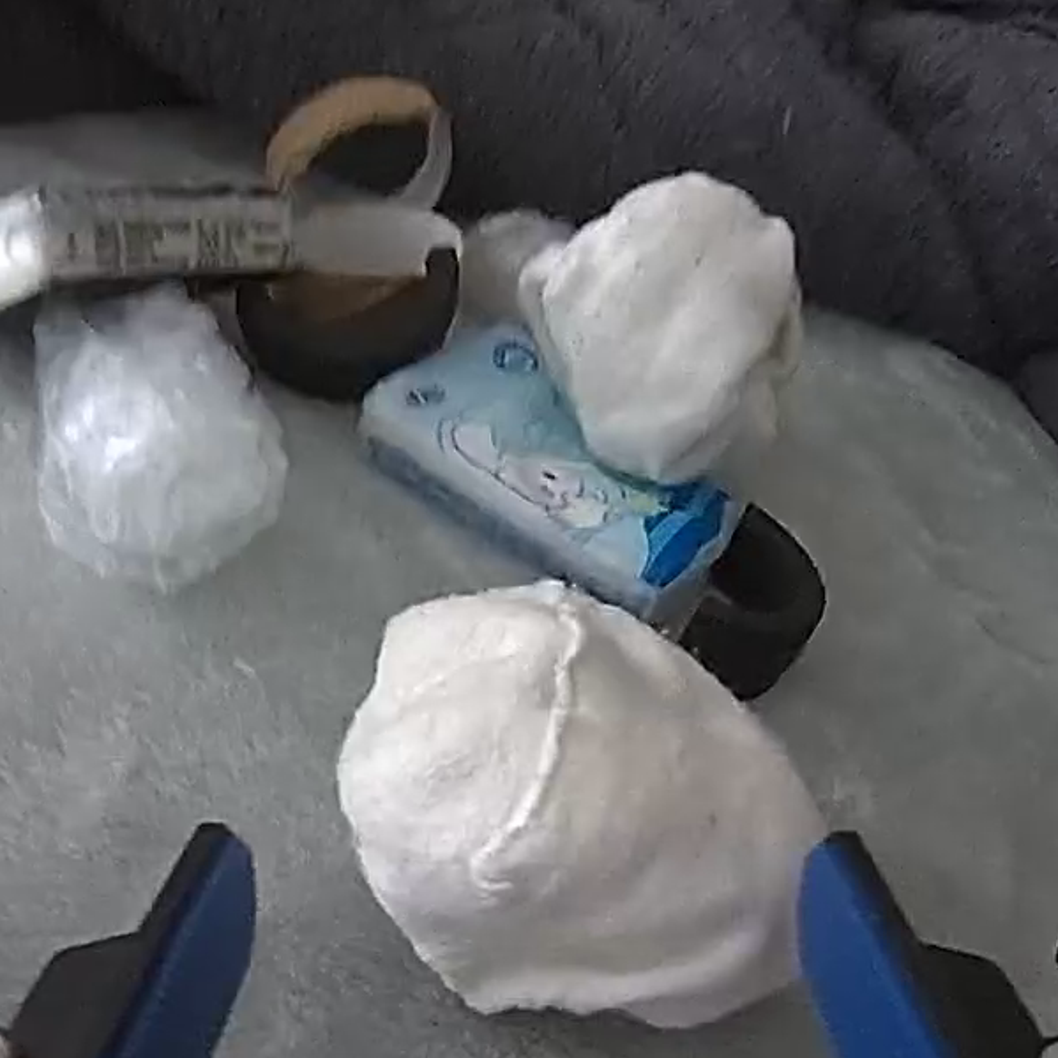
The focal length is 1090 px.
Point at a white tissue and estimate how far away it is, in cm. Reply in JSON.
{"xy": [567, 815], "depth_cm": 11.8}
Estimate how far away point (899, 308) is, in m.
0.395
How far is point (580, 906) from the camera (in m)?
0.116
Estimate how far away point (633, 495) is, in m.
0.221
